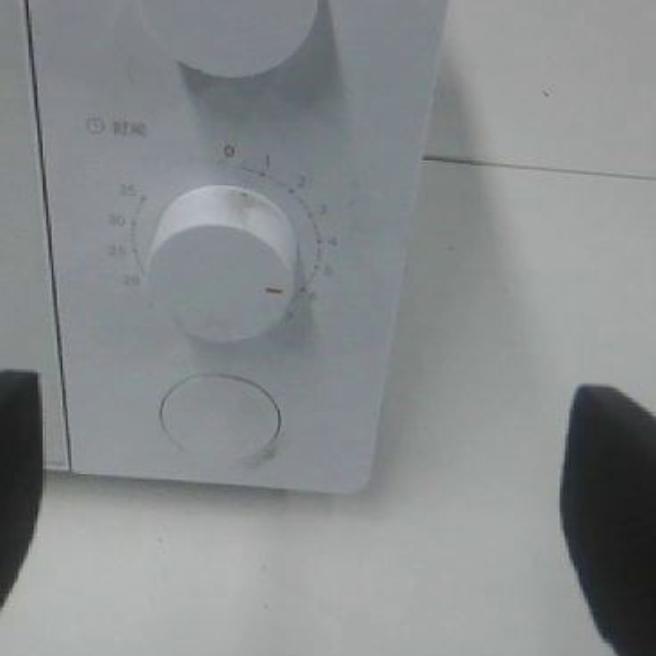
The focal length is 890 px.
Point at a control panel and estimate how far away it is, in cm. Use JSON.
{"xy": [262, 134], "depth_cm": 21.4}
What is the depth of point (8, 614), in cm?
25.5
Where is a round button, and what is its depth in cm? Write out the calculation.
Location: (220, 418)
Opposite edges: (161, 419), (278, 419)
Apparent size = 278 − 161 = 117 px
Actual size ≈ 3.5 cm
Distance = focal length × actual size / apparent size = 890 × 3.5 / 117 = 26.6 cm
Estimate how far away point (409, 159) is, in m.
0.217
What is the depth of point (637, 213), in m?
0.479
